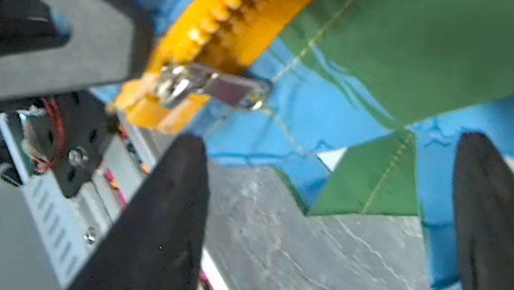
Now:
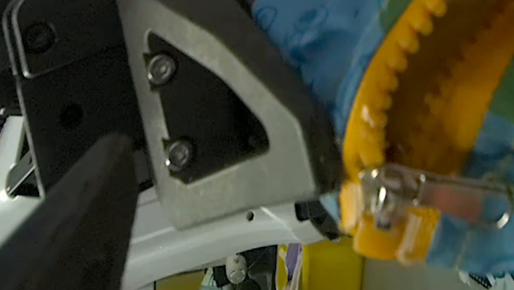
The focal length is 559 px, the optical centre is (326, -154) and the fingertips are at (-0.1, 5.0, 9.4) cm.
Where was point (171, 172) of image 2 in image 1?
out of view
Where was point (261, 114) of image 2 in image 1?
[70, 14]
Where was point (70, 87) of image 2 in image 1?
out of view
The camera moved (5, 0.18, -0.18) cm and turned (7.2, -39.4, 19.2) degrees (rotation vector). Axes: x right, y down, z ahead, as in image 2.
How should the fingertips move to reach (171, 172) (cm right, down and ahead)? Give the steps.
Match in image 1: out of view, so can't triangulate
Estimated depth ≈ 12.2 cm
Right of the camera ≈ -3.4 cm
Down from the camera ≈ 6.7 cm
Offset = (right, down, depth) − fingertips = (-3.4, 6.7, 12.2) − (-0.1, 5.0, 9.4) = (-3.3, 1.7, 2.8) cm
Is that point where the fingertips would close? no
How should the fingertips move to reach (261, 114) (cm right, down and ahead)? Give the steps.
Match in image 1: (70, 14)
Lens distortion: small
With the camera's turn undone = (70, 14) rotated by (-7.2, 39.4, -19.2) degrees = (549, 100)
Parallax in x = 549 − 261 = 288 px
Pixels from centre = 549 − 326 = 223 px
Depth = (focal length × move right − pixels from centre × move ahead) ÷ parallax = (559 × 5 − 223 × (-0.18)) ÷ 288 = (2795 − (-40.14)) ÷ 288 = 2835.14 ÷ 288 = 9.8 cm
Right of the camera ≈ -1.2 cm
Down from the camera ≈ 4.4 cm
Offset = (right, down, depth) − fingertips = (-1.2, 4.4, 9.8) − (-0.1, 5.0, 9.4) = (-1.1, -0.6, 0.4) cm
Is that point where the fingertips would close? maybe
